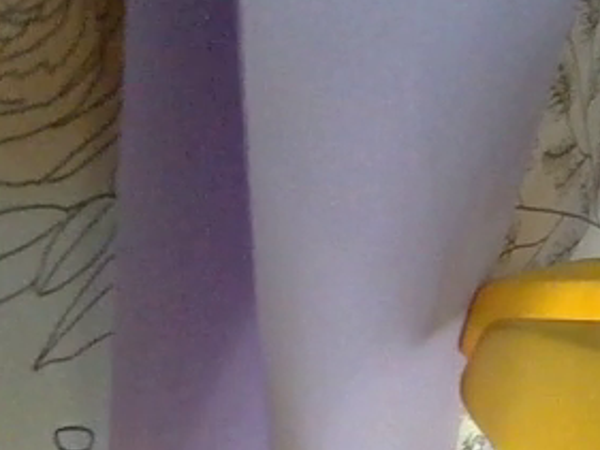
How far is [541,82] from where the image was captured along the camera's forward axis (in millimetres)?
148

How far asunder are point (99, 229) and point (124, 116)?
11 mm

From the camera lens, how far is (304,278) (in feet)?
0.348

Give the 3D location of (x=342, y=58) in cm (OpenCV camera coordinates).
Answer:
(0.5, -1.9, 10.0)

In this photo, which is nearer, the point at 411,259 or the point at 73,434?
the point at 73,434

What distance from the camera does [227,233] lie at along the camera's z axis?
0.304ft

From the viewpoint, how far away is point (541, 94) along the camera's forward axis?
15.0 centimetres

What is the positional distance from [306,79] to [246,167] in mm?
13

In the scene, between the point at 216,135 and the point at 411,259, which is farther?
the point at 411,259

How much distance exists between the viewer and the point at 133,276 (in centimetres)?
8.3

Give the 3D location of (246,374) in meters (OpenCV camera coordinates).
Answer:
(-0.007, 0.019, 0.103)

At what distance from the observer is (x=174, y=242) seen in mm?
87

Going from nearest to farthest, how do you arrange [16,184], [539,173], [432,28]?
[16,184] → [432,28] → [539,173]

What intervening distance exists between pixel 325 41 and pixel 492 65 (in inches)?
1.71

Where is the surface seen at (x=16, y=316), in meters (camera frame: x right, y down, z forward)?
(-0.025, 0.008, 0.074)

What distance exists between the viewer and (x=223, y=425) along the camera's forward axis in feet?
0.334

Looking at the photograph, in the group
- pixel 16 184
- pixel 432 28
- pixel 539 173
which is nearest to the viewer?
pixel 16 184

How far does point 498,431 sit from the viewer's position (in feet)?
0.409

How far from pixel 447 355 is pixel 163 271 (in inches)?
3.04

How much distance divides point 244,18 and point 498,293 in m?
0.086

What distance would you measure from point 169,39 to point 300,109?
21 millimetres

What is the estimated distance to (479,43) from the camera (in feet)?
0.411
